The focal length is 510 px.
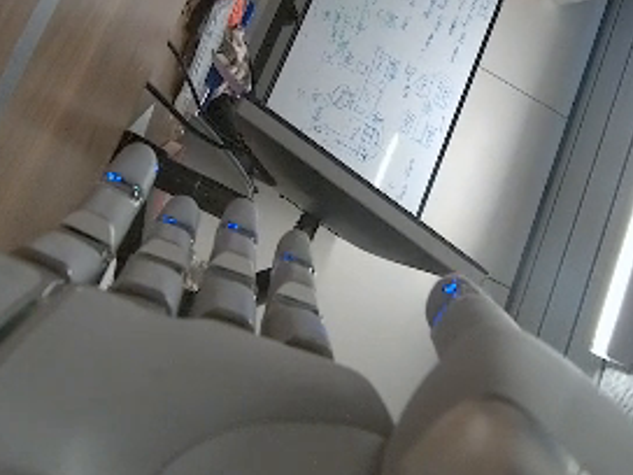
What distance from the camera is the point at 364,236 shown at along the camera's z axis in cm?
69.9

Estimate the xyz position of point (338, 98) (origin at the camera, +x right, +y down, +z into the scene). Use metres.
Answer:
(0.089, -0.518, 2.026)

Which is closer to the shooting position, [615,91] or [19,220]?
[19,220]

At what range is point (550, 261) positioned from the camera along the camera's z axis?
232.2 centimetres

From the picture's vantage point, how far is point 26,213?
0.357 m

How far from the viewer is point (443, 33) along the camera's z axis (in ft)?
6.990

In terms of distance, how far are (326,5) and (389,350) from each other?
141.1 centimetres

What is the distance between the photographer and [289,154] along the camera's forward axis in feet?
2.013

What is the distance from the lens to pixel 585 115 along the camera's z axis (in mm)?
2470

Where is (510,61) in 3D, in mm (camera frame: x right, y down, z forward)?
(978, -822, 2517)

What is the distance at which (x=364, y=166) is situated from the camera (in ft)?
6.732

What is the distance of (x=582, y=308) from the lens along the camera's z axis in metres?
2.043

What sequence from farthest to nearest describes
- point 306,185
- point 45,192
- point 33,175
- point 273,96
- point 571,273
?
point 571,273, point 273,96, point 306,185, point 45,192, point 33,175

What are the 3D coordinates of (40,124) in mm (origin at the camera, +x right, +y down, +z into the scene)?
(-168, -64, 312)

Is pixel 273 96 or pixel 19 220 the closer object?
pixel 19 220

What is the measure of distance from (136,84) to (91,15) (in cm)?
15.5

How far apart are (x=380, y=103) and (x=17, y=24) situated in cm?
192.0

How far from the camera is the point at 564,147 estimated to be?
2519mm

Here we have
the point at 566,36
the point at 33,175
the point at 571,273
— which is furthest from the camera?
the point at 566,36

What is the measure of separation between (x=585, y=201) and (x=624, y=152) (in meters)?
0.245

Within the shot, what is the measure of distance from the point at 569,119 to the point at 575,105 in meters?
0.076

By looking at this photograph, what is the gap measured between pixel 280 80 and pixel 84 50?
1710 millimetres

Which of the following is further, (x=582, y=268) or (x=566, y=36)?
(x=566, y=36)
